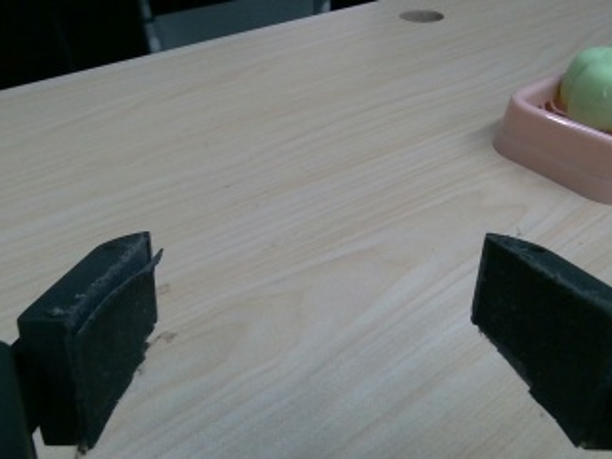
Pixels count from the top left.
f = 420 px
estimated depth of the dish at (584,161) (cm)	22.9
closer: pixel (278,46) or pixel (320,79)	pixel (320,79)
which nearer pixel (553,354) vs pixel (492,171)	pixel (553,354)
